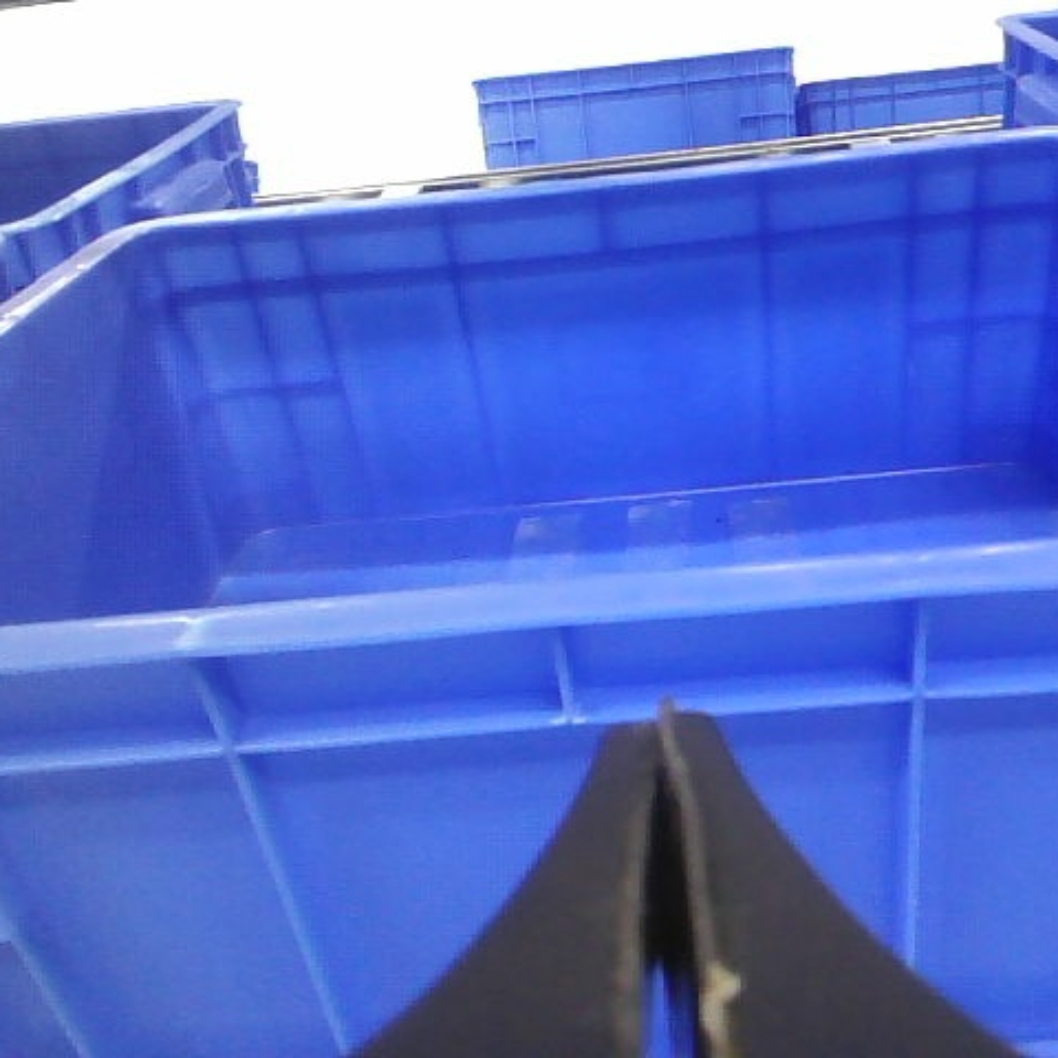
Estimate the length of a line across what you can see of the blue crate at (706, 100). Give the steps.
Physical size ≈ 39.1 cm
Edges: (481, 125), (794, 91)
Size in pixels = sqrt((794 - 481)^2 + (125 - 91)^2) = 315 px
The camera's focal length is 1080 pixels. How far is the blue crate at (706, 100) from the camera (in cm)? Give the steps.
Distance from the camera = focal length * physical size / size in pixels = 1080 * 39.1 / 315 = 134.1 cm
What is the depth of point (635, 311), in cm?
48.3
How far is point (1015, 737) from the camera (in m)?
0.216
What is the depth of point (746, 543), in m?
0.488
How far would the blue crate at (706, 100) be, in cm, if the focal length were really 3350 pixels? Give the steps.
Distance from the camera = focal length * physical size / size in pixels = 3350 * 39.1 / 315 = 415.8 cm
